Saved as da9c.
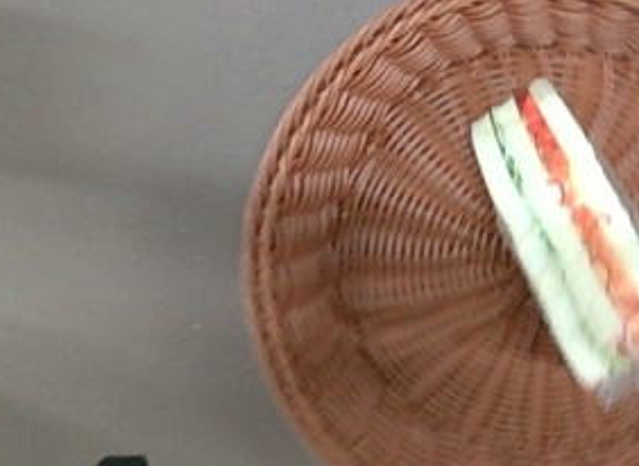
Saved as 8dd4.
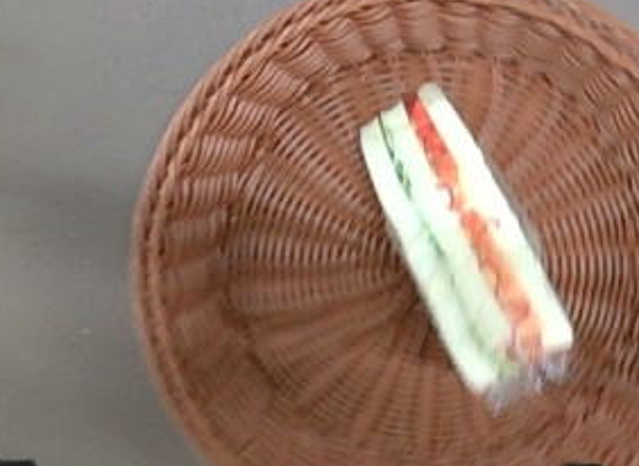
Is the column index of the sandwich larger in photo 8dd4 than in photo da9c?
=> no
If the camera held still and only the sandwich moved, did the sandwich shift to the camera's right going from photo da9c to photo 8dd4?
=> no
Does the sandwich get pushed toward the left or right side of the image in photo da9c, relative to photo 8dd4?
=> right
